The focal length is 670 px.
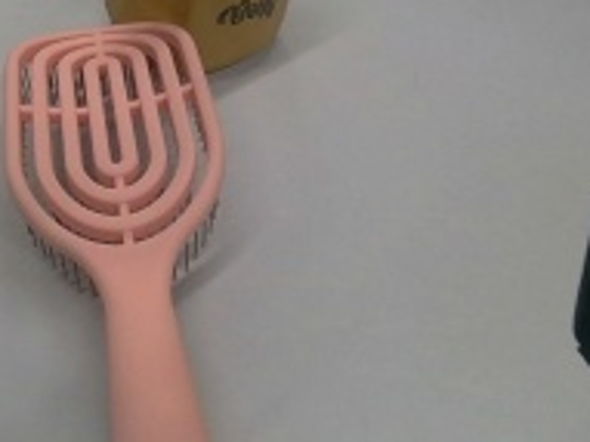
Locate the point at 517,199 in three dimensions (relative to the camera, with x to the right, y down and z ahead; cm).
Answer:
(8.7, -0.9, 28.8)

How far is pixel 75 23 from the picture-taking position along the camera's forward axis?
0.310 m

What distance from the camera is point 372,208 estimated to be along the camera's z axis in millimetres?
269

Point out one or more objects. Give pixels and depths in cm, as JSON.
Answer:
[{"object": "brush", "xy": [115, 131], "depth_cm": 22.9}]

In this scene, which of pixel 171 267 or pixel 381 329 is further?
pixel 381 329

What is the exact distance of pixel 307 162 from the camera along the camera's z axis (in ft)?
0.911

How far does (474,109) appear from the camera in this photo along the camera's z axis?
0.321 m

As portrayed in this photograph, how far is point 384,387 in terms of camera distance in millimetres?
220

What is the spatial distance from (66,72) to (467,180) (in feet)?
0.546

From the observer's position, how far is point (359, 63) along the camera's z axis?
327 millimetres

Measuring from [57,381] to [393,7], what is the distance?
265mm

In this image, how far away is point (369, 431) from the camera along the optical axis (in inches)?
8.28

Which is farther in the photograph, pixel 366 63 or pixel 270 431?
pixel 366 63

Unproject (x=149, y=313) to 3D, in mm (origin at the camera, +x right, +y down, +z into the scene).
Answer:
(-42, 27, 191)

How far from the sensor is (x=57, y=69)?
24.1cm

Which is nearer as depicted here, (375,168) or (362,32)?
(375,168)

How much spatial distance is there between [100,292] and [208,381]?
0.043 meters

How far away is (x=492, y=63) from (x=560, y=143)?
0.189 feet
